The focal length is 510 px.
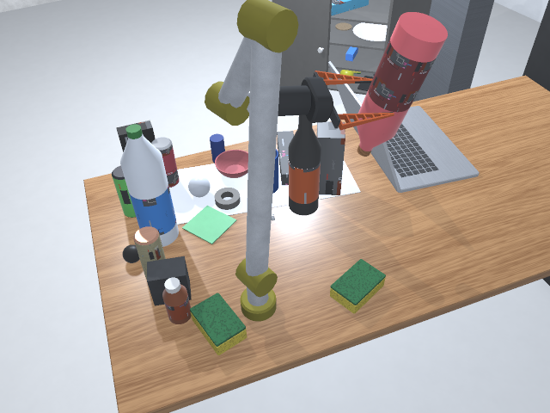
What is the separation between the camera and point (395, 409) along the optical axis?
157.9 centimetres

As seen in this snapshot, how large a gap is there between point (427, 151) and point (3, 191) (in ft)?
6.388

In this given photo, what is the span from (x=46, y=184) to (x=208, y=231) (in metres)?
1.489

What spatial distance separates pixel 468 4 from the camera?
2.050 meters

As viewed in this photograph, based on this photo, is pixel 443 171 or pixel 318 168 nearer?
pixel 318 168

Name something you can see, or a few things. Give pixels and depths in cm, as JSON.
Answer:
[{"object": "bottle", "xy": [149, 185], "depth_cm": 107.9}, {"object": "block", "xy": [164, 273], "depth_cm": 104.6}, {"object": "laptop", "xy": [414, 150], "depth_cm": 144.3}, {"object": "sponge", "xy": [357, 286], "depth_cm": 107.0}]

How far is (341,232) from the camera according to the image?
4.047 ft

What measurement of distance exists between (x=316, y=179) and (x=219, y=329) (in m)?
0.429

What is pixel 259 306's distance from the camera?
40.95 inches

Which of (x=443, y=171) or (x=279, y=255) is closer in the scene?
(x=279, y=255)

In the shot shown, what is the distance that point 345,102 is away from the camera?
146.2cm

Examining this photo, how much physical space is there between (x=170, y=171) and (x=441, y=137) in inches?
30.97

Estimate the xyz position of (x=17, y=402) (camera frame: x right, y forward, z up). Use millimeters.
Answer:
(-825, 1627, -627)

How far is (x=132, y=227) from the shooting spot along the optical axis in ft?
4.141

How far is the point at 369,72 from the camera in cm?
281.8

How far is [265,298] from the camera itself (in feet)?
3.396

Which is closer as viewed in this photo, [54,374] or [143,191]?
[143,191]

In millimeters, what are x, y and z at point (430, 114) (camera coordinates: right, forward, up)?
(492, 1596, 292)
